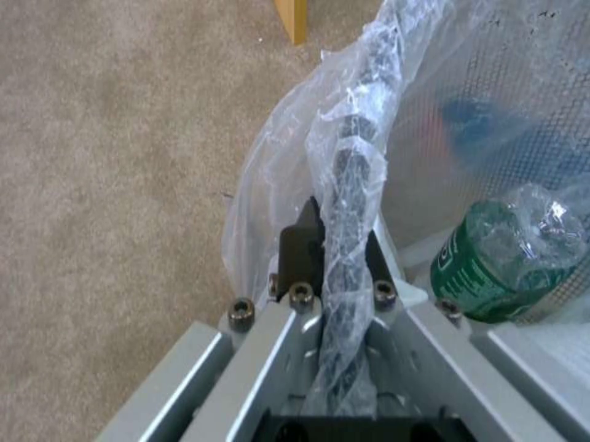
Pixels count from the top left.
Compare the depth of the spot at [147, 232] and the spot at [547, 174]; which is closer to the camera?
The spot at [547, 174].
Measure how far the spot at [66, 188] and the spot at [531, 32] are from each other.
Around 55.5cm.
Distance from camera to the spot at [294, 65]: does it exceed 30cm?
Yep.
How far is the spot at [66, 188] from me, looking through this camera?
Around 45.0cm.
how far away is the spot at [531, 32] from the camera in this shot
Around 15.2cm.
